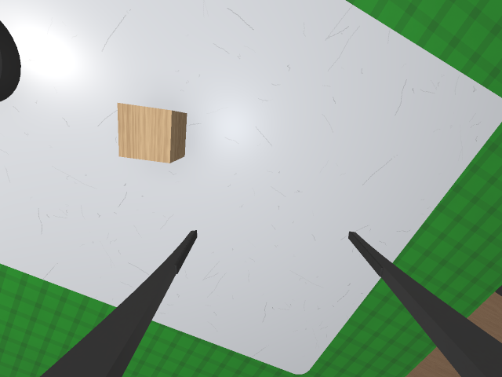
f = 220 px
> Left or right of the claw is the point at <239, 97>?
Left
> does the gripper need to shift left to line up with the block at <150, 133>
Yes
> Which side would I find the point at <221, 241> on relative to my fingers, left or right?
Left
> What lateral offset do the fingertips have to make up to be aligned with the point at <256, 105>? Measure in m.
Left 0.011 m
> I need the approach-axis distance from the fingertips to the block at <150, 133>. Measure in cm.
6.8 cm
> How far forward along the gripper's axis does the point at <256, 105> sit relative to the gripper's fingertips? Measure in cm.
11.5 cm
